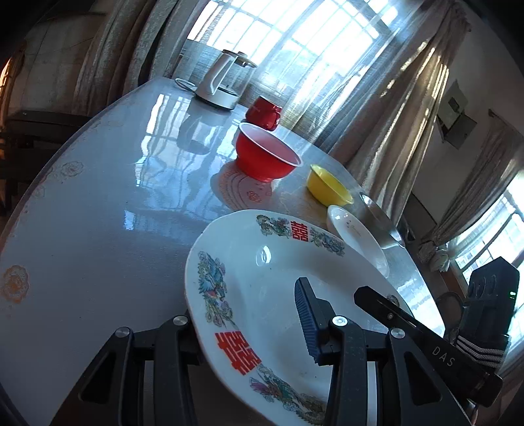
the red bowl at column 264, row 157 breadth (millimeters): 89
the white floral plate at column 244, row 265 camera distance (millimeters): 144
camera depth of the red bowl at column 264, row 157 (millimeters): 256
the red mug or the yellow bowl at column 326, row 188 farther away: red mug
